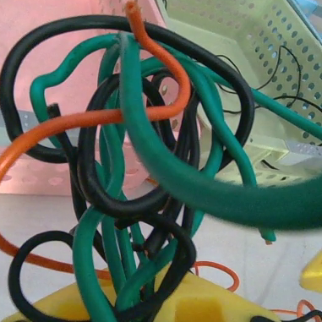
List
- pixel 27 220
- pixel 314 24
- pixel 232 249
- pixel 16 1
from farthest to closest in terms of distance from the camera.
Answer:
pixel 314 24 > pixel 16 1 > pixel 232 249 > pixel 27 220

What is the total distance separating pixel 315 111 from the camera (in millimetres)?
367

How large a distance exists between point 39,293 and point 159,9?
214mm

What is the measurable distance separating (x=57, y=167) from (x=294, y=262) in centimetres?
21.1

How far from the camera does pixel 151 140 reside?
0.047 meters

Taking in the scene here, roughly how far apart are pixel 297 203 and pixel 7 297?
176 millimetres

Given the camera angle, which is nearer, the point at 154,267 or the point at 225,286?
the point at 154,267

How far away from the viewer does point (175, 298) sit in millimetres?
71

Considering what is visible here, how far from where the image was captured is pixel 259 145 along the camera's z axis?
0.679 ft

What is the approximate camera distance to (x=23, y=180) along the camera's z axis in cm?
18.5

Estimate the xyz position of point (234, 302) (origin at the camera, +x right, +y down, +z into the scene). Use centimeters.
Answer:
(1.5, 3.0, 7.1)

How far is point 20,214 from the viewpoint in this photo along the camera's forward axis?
19.5 cm

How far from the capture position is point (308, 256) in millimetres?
294

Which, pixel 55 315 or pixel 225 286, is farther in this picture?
pixel 225 286

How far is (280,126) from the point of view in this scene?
0.395 m

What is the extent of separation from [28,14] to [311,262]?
1.011ft

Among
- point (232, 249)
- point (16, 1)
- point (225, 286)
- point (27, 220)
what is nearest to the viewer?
point (27, 220)

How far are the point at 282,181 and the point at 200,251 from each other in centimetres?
9.4

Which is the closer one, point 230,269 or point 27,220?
point 27,220

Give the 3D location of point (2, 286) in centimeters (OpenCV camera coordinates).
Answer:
(-8.4, 6.7, 16.9)

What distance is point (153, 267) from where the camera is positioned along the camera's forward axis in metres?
0.062

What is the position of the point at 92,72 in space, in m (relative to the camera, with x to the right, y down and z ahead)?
(-0.063, -0.081, 0.298)

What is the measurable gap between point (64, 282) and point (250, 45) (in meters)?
0.400
